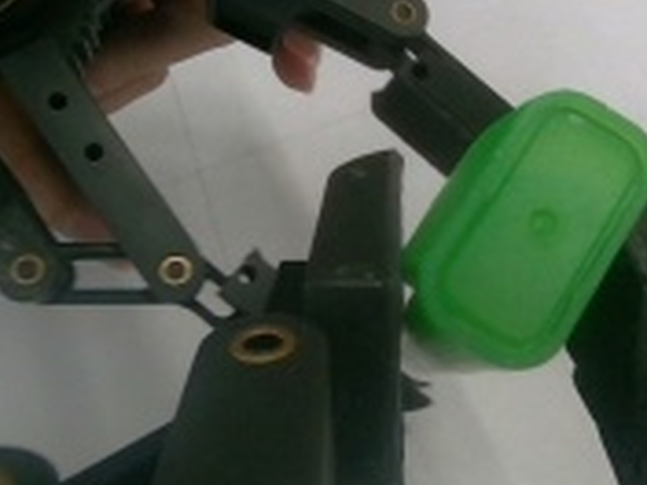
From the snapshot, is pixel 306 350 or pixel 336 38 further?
pixel 336 38

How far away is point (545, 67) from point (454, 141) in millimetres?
151

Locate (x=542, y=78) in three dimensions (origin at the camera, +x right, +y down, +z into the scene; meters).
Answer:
(0.079, -0.059, 0.278)

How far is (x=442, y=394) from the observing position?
0.711 ft

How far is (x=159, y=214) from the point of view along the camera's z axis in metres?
0.136

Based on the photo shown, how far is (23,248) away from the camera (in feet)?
0.442

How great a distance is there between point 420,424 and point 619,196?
0.149m

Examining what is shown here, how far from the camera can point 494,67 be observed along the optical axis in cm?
28.6

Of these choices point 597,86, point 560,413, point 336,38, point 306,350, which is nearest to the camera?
point 306,350

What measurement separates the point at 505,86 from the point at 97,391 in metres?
0.167

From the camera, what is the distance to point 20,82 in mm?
136

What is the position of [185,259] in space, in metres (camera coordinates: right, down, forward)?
(-0.022, 0.002, 0.137)

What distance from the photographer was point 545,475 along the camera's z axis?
0.198 metres

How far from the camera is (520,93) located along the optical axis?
27.6 cm

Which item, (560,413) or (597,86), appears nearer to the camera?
(560,413)

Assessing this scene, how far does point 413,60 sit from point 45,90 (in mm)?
63

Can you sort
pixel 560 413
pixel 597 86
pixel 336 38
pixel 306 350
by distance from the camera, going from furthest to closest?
pixel 597 86 > pixel 560 413 > pixel 336 38 > pixel 306 350

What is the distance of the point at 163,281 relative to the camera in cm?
13.6

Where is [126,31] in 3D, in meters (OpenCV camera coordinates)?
(-0.044, -0.048, 0.184)

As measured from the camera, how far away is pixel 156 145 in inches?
11.81

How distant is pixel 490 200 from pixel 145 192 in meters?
0.076

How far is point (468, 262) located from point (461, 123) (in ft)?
0.239
